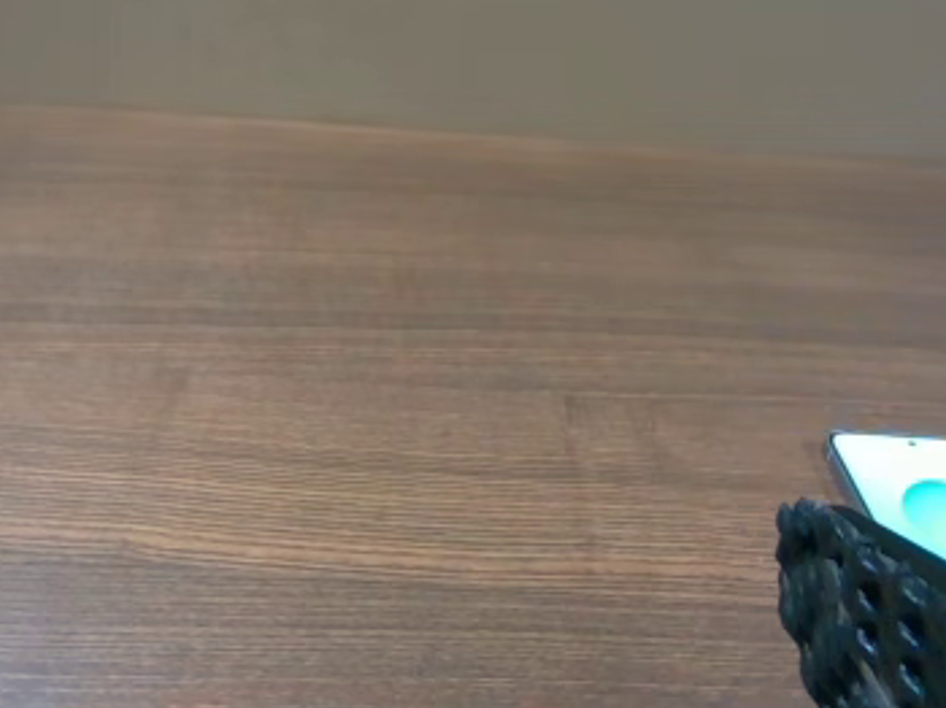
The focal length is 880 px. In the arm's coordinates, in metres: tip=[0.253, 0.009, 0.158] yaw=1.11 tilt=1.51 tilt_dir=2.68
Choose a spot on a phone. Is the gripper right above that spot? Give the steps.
Phone: at (936, 487)
Spot straight below the gripper: below the image
Error right in the image ≈ 0.221 m
Error up in the image ≈ 0.179 m
Image right, in the arm's axes = (cos(yaw), sin(yaw)) = (cos(1.11), sin(1.11)) = (0.445, 0.896)
Image up, in the arm's axes = (-sin(yaw), cos(yaw)) = (-0.896, 0.445)
Move = error right × image right + error up × image up = 0.221 × (0.445, 0.896) + 0.179 × (-0.896, 0.445) = (-0.062, 0.278) m
New position = tip + move = (0.253, 0.009) + (-0.062, 0.278) = (0.191, 0.287) m
Length of the move = √((-0.062)² + 0.278²) = 0.285 m
Lined up (within 0.02 m)? 0.285 ≥ 0.02, so no
